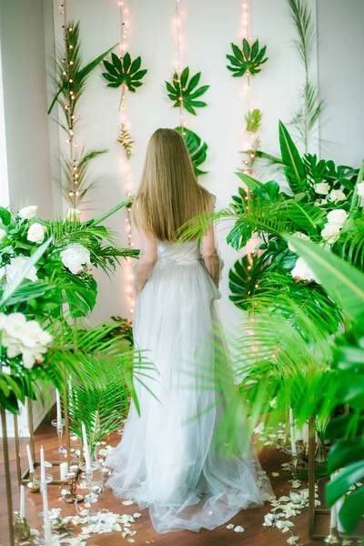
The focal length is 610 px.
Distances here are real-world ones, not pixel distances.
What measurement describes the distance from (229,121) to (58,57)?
1266mm

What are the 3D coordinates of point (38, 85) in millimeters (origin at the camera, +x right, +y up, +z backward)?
(-956, 1248, -4051)

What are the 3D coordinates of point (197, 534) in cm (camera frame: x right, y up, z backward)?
(6, -107, -248)

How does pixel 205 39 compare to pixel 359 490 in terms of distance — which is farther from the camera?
pixel 205 39

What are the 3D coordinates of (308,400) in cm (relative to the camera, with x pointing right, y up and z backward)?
(23, -24, -112)

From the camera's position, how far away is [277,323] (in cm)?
141

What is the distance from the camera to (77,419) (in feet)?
9.14

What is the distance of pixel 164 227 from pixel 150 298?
39 centimetres

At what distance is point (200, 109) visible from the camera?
166 inches

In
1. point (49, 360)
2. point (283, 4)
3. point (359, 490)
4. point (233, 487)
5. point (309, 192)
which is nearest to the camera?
point (359, 490)

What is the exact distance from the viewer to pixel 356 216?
203cm

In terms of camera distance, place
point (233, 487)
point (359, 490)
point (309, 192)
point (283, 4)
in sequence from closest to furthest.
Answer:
point (359, 490) → point (233, 487) → point (309, 192) → point (283, 4)

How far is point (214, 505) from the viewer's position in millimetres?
2650

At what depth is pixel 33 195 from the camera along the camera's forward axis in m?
3.86

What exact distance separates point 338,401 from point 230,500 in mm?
1773

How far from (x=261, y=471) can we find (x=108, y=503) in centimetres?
75

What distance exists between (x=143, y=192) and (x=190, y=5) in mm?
2083

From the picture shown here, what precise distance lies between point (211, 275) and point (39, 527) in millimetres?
1367

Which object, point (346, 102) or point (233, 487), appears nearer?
point (233, 487)

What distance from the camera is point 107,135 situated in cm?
430

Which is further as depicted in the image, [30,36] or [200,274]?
[30,36]

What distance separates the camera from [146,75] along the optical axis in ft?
13.9

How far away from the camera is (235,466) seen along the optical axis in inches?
111
